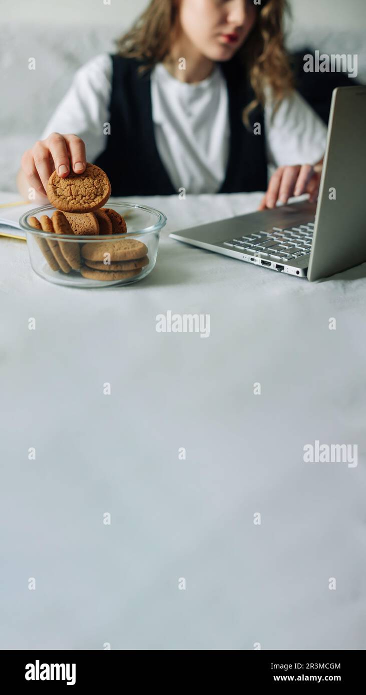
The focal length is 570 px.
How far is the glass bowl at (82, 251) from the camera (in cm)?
58.9
